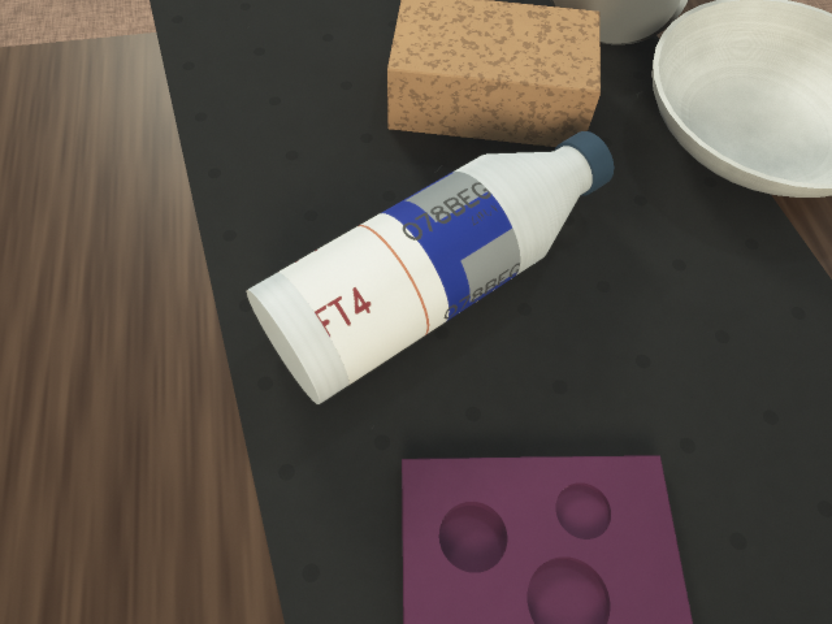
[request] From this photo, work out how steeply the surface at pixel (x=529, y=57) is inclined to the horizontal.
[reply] 0 deg
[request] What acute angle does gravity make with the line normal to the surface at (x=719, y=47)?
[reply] 41 deg
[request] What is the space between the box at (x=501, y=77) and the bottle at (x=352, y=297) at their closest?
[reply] 0.021 metres
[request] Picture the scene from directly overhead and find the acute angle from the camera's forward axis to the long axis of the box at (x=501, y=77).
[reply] 86 deg
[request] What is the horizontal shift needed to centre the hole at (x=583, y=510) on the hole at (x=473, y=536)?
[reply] 0.048 metres
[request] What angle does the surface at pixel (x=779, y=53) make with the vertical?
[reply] 52 deg
